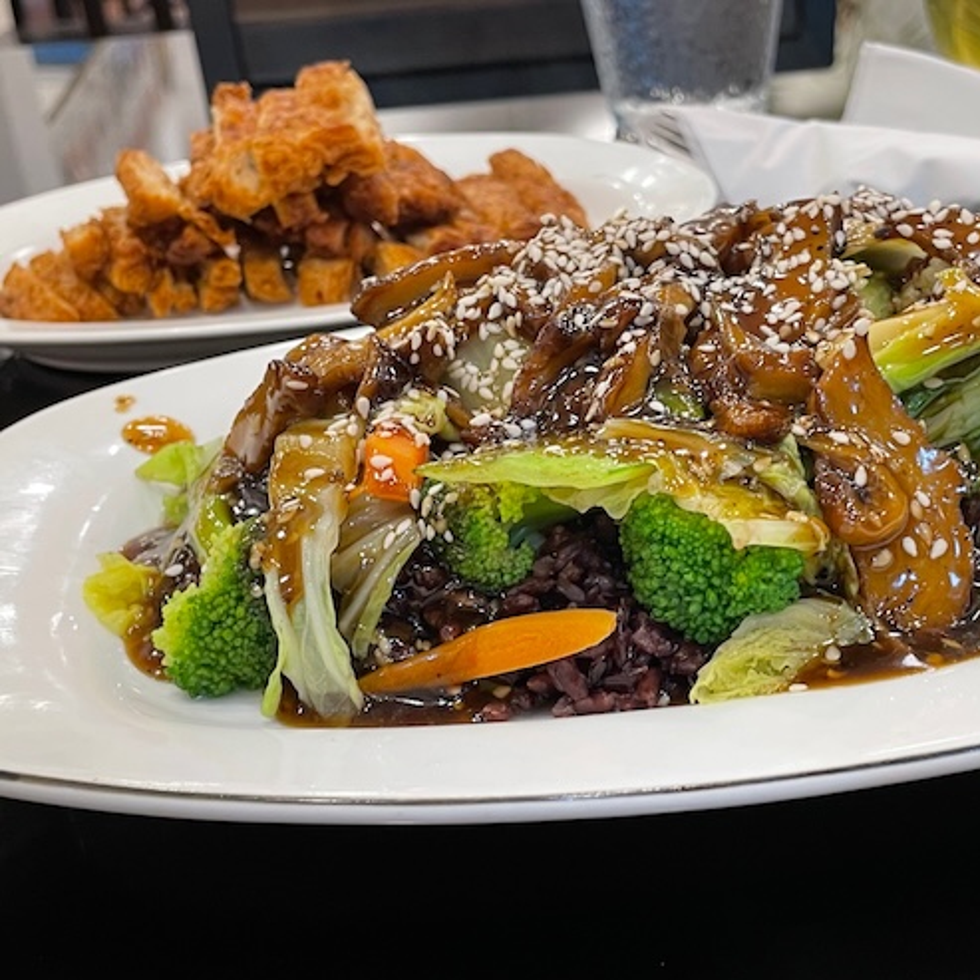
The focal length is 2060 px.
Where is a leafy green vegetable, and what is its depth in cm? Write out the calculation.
Pixel: (307, 567)
Opposite edges: (307, 420), (319, 714)
Size in pixels = √((319 - 307)² + (714 - 420)²) = 294 px
Real size ≈ 6.1 cm
Depth = focal length · real size / size in pixels = 2060 · 6.1 / 294 = 42.7 cm
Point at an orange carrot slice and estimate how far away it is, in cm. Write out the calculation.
Pixel: (495, 651)
Opposite edges: (360, 684), (615, 617)
Size in pixels = √((615 - 360)² + (684 - 617)²) = 264 px
Real size ≈ 5.4 cm
Depth = focal length · real size / size in pixels = 2060 · 5.4 / 264 = 42.1 cm
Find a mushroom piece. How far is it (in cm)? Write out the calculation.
Pixel: (887, 495)
Opposite edges: (835, 344), (939, 627)
Size in pixels = √((939 - 835)² + (627 - 344)²) = 302 px
Real size ≈ 6.3 cm
Depth = focal length · real size / size in pixels = 2060 · 6.3 / 302 = 43.0 cm
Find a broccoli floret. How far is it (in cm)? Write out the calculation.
Pixel: (702, 569)
Opposite edges: (621, 537), (790, 603)
Size in pixels = √((790 - 621)² + (603 - 537)²) = 181 px
Real size ≈ 3.7 cm
Depth = focal length · real size / size in pixels = 2060 · 3.7 / 181 = 42.1 cm
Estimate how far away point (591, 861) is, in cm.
39.9
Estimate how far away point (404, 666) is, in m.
0.425
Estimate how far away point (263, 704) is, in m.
0.419
